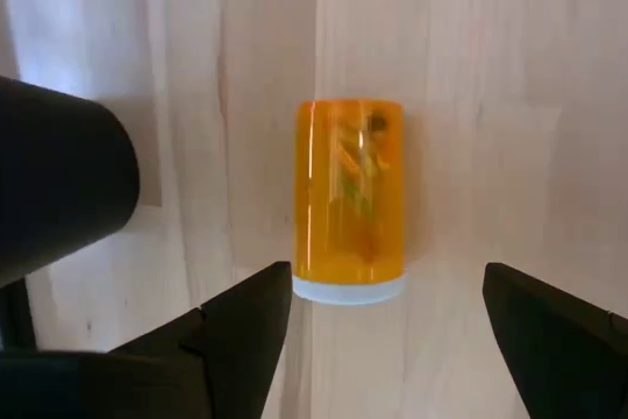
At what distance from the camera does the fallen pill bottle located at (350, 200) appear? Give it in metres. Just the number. 0.120
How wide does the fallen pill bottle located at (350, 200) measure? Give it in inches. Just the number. 1.4
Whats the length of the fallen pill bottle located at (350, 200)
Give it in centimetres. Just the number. 6.5
